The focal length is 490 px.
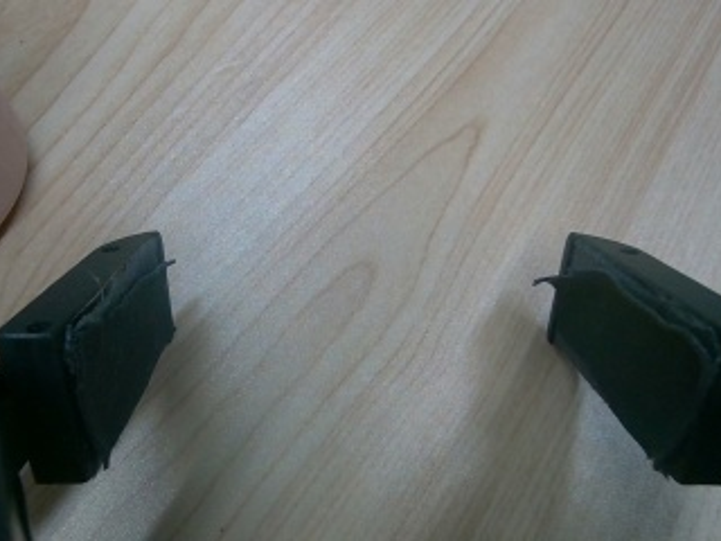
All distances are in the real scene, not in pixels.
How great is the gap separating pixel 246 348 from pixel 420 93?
80 mm

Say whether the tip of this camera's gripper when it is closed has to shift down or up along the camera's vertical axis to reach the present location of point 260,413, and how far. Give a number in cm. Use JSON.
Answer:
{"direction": "down", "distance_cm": 2.0}

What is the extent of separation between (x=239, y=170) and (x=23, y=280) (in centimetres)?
5.4

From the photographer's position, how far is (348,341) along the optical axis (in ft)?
0.334

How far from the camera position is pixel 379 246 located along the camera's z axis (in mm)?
111

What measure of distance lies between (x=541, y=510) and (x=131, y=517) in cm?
7.5

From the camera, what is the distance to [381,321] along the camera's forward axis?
0.104 metres

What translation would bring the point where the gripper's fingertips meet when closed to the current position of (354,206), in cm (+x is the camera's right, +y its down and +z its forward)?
(-0.3, -2.3, 0.1)

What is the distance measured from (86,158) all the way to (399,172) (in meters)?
0.077

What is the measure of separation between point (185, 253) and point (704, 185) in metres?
0.125

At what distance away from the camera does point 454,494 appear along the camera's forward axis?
92 mm

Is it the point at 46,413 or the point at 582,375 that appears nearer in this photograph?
the point at 46,413

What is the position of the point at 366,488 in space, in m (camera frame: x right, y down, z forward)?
(0.001, 0.040, 0.091)

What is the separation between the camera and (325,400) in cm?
9.7

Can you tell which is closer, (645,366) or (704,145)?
(645,366)

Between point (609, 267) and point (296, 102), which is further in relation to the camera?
point (296, 102)

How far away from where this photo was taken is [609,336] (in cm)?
8.3

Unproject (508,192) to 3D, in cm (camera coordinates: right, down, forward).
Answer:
(3.5, -1.9, 12.0)

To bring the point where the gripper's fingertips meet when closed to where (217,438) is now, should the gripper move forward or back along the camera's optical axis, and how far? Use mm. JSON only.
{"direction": "back", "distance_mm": 22}

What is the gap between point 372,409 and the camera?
97 mm

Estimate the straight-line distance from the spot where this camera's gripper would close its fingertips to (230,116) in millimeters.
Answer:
59

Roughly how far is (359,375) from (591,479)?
0.156ft

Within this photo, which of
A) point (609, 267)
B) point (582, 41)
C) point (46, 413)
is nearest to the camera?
point (46, 413)

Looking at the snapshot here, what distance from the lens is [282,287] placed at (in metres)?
0.106

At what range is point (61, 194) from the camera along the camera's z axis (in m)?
0.111

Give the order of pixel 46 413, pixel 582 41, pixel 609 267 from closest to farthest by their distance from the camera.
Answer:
pixel 46 413, pixel 609 267, pixel 582 41

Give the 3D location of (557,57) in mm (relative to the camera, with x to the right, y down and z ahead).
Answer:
(54, -59, 140)
